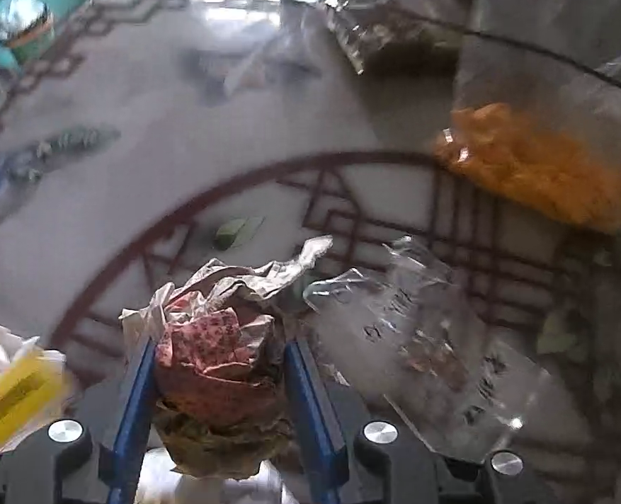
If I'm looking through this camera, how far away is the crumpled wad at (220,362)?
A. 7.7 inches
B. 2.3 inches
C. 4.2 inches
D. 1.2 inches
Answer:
C
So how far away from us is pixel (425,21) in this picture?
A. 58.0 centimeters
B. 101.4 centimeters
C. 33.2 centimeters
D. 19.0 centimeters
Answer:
C
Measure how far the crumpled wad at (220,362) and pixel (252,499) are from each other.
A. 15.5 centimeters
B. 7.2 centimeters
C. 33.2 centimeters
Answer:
B
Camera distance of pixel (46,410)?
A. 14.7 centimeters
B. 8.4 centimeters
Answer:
A
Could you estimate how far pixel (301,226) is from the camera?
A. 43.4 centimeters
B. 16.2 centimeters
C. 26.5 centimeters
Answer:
C
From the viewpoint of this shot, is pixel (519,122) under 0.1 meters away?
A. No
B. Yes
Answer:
A
